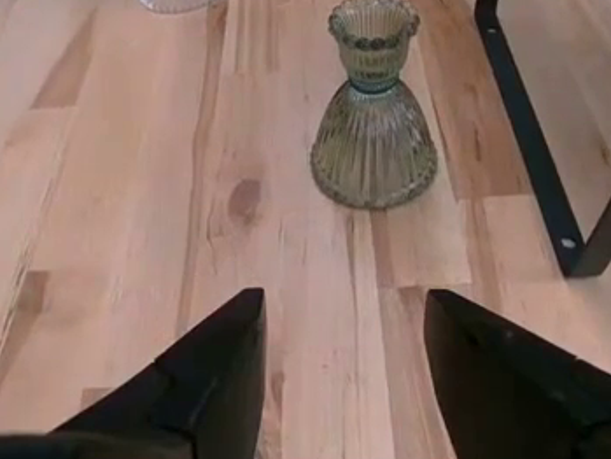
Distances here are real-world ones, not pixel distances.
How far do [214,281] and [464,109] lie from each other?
0.581 feet

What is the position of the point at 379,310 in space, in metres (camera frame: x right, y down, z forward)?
(0.034, 0.037, 0.261)

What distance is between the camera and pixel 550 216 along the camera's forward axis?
0.283m

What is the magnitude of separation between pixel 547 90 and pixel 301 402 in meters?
0.234

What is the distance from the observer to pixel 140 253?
292 mm

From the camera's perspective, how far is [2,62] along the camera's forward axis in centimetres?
40.5

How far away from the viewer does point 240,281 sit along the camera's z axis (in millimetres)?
277

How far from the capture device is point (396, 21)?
0.787 ft

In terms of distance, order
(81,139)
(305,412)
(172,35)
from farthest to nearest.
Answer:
(172,35)
(81,139)
(305,412)

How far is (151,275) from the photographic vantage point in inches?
11.17

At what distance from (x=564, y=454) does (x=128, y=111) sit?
13.54 inches

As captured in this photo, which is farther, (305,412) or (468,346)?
(305,412)

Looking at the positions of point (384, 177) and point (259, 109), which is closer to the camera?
point (384, 177)

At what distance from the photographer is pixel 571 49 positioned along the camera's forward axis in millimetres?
356

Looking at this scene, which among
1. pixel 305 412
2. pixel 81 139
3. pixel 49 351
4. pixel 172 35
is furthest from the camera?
pixel 172 35

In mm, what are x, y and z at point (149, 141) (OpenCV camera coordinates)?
(-95, -54, 342)

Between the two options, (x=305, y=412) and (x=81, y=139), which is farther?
(x=81, y=139)

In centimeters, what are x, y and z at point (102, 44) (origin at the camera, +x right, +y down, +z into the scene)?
(-14.7, -13.4, 40.5)

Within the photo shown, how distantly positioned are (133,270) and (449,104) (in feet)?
0.667

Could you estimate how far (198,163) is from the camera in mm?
326

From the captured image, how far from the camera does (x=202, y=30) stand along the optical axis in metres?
0.405

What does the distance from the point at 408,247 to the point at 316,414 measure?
0.093m

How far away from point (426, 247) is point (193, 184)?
132 millimetres
